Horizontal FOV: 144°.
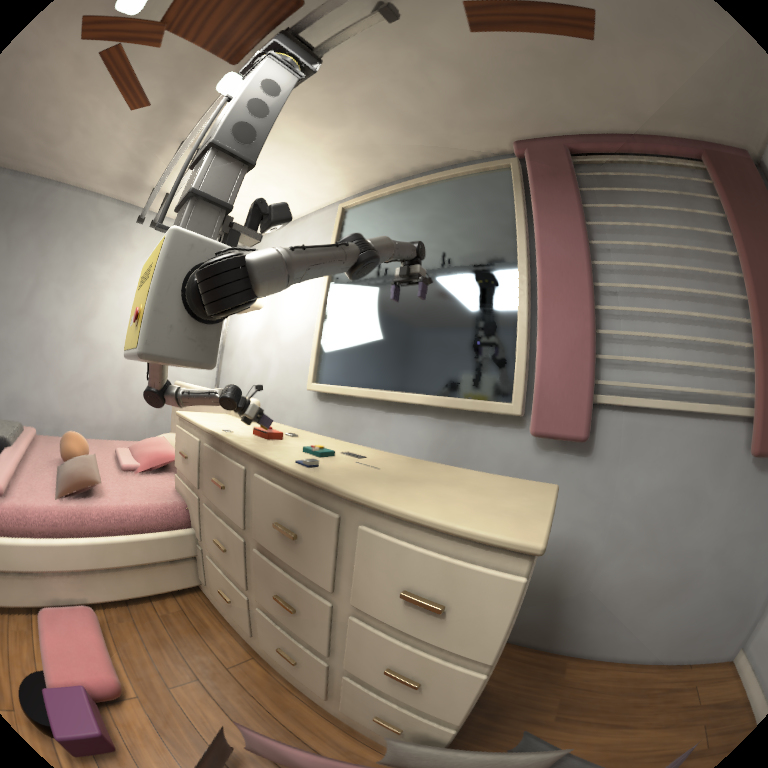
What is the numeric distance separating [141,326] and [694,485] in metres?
1.841

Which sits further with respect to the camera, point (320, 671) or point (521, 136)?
point (521, 136)

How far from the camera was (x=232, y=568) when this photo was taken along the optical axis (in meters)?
0.951

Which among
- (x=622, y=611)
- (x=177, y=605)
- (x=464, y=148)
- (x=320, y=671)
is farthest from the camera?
(x=464, y=148)

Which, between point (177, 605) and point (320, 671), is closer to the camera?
point (320, 671)

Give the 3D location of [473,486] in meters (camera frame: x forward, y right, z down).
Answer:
(0.790, 0.248, 0.284)

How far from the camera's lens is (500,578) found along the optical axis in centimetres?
44.2

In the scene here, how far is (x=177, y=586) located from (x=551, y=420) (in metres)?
1.939

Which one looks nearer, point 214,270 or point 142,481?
point 214,270

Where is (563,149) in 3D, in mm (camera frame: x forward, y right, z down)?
(1069, 944, -1233)

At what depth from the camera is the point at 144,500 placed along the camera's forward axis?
1.104 m

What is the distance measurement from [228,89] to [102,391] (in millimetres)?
2578

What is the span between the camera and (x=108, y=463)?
135.8 centimetres

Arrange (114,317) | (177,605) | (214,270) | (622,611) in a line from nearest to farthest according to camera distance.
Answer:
(214,270) < (622,611) < (177,605) < (114,317)

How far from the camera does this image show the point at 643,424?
0.927 metres

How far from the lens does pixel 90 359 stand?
1798 mm

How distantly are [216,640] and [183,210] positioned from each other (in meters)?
1.626

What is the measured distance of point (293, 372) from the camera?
7.052 feet

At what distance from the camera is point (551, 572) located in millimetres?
1051

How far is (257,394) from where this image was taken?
7.890 ft

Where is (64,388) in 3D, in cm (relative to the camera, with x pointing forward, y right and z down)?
(159.1, -275.4, 3.9)

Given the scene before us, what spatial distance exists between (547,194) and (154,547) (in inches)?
98.59

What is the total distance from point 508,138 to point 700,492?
199.9 centimetres
